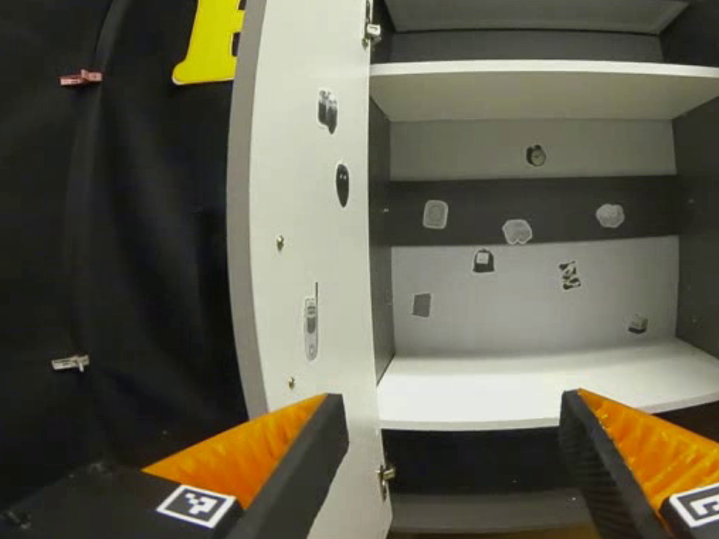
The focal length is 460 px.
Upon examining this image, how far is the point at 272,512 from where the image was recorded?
0.092 meters

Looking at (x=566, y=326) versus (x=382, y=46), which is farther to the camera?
(x=566, y=326)

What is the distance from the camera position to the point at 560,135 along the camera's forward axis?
26.13 inches

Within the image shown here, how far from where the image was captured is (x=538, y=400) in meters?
0.519

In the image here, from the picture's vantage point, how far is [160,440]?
3.133 feet

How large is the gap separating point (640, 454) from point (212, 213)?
91.3 centimetres

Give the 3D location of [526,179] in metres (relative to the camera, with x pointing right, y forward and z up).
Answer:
(0.272, 0.690, 0.163)

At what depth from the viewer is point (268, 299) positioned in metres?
0.249

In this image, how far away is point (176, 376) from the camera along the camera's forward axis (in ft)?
3.102

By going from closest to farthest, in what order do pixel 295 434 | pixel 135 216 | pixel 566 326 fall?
1. pixel 295 434
2. pixel 566 326
3. pixel 135 216

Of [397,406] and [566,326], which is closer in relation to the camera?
[397,406]

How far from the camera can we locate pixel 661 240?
25.58 inches

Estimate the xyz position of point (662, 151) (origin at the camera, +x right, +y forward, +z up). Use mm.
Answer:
(516, 623, 214)

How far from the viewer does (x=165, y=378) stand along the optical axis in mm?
945

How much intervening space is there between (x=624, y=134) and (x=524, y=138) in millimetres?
181

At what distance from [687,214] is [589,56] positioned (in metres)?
0.360

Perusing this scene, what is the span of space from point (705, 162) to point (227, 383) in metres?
1.016
